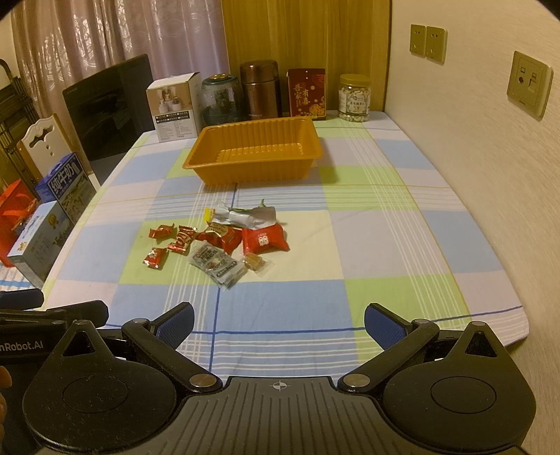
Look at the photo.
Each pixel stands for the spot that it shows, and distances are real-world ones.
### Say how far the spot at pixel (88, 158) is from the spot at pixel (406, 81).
Best guess: 125.8 cm.

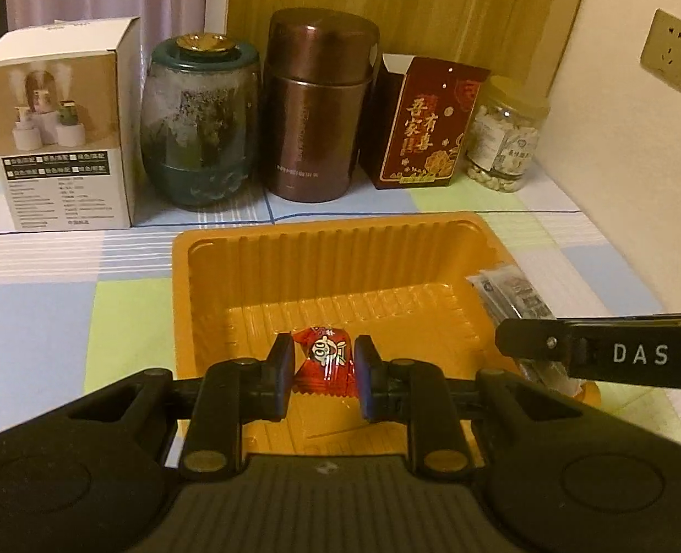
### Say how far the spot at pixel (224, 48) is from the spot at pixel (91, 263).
Best guess: 22.9 cm.

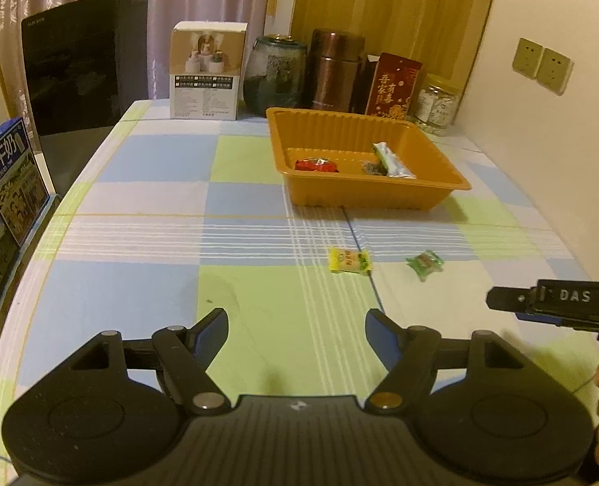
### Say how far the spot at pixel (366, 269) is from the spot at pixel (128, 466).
Best guess: 29.7 cm.

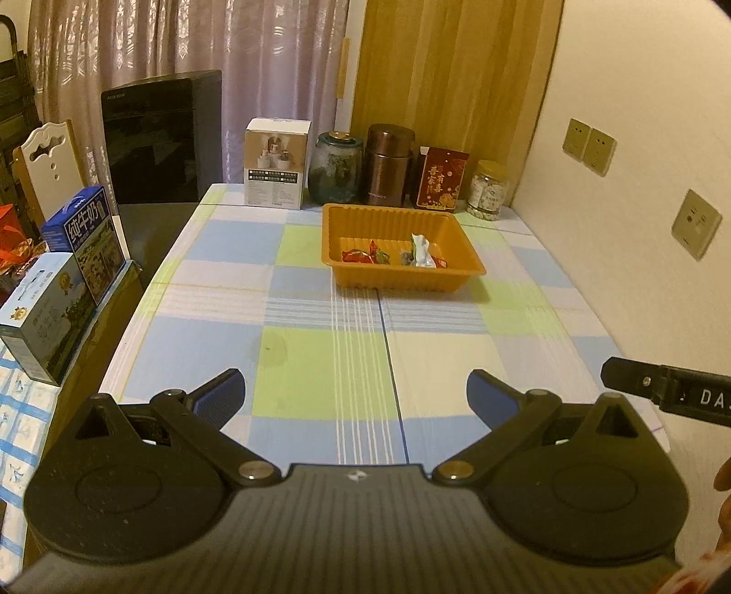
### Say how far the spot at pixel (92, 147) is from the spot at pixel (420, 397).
Best guess: 210.0 cm.

